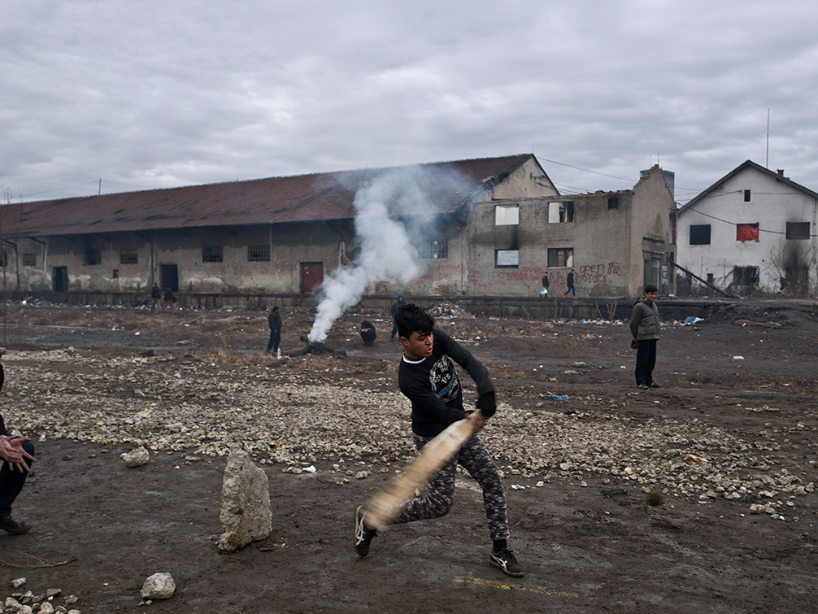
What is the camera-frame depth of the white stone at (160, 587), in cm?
348.0
